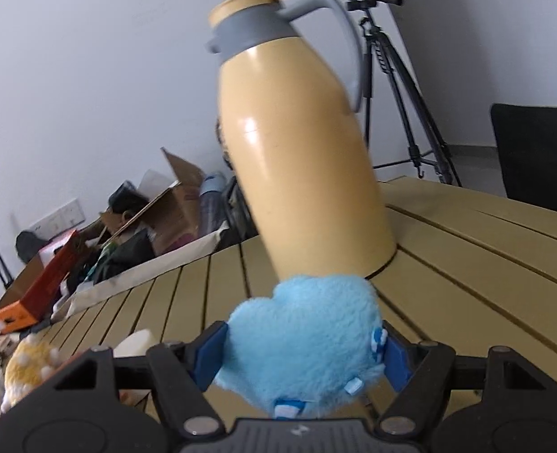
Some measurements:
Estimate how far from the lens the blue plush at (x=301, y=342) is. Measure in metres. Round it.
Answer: Approximately 0.11 metres.
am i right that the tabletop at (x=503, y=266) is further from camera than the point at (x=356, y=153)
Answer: No
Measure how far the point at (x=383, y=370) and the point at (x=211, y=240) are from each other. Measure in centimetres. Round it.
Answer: ~57 centimetres
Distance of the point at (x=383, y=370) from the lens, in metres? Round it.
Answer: About 0.11 metres.
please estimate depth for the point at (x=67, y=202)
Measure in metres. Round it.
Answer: 1.07 metres.
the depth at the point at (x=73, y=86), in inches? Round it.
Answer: About 39 inches from the camera.
